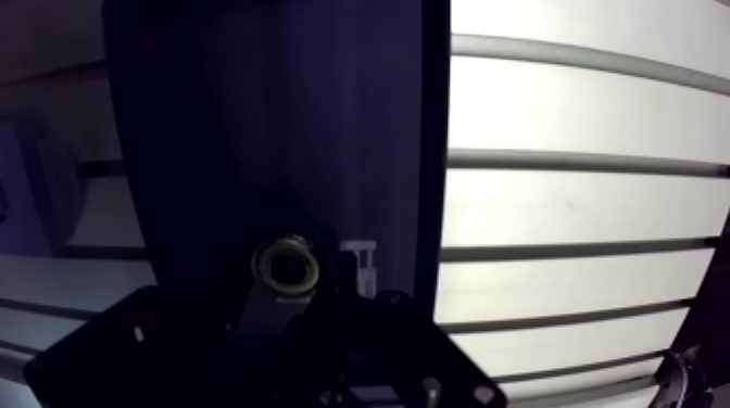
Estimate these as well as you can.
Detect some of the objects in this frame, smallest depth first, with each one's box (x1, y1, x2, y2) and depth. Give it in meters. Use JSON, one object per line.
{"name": "white plastic part", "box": [449, 56, 730, 164], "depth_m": 0.168}
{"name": "white plastic part", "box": [442, 169, 730, 247], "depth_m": 0.190}
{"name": "white plastic part", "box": [68, 177, 144, 247], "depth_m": 0.192}
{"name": "white plastic part", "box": [435, 248, 714, 323], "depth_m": 0.212}
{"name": "white plastic part", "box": [0, 255, 156, 311], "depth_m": 0.214}
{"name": "white plastic part", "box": [451, 308, 689, 377], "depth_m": 0.235}
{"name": "white plastic part", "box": [500, 358, 662, 400], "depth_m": 0.254}

